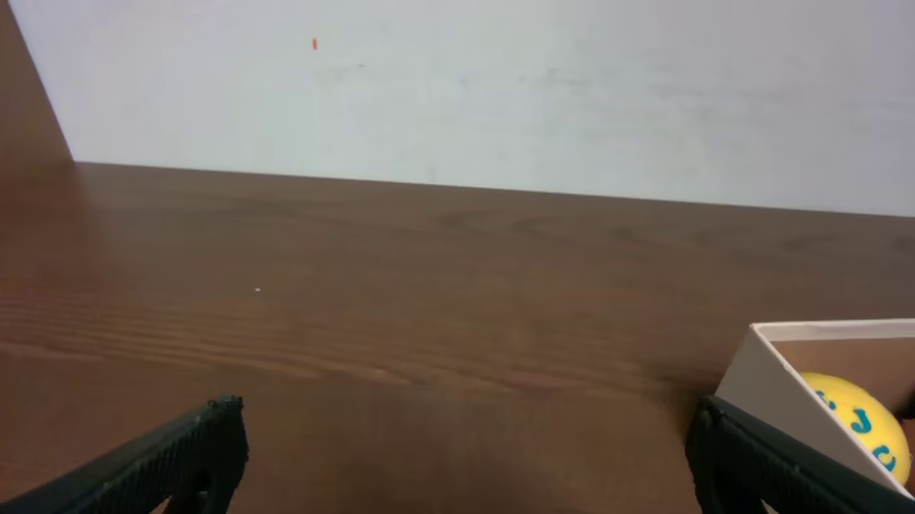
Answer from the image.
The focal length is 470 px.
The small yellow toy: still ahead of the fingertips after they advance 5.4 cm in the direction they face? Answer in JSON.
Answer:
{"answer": true}
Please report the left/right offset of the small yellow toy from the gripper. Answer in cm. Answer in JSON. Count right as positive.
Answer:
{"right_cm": 18.1}
